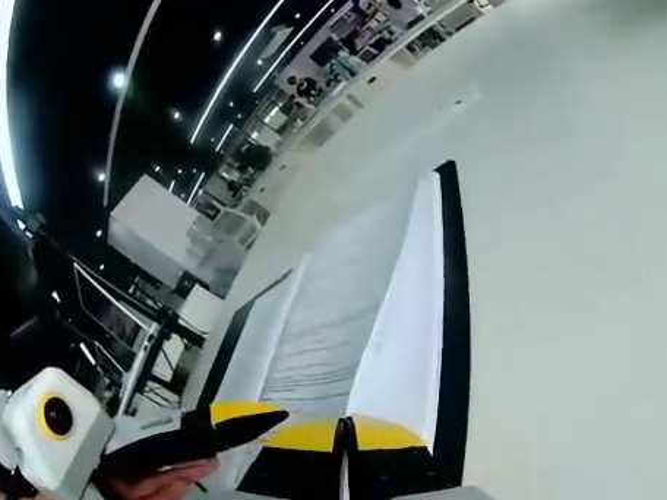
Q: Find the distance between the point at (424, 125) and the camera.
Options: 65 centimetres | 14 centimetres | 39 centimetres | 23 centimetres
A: 39 centimetres
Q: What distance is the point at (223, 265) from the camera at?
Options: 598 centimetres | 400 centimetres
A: 400 centimetres
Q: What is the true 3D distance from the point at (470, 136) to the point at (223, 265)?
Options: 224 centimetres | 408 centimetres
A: 408 centimetres
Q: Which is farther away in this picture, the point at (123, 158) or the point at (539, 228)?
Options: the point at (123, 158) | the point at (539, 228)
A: the point at (123, 158)
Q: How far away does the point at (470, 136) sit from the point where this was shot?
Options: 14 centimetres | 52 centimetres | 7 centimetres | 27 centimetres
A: 27 centimetres
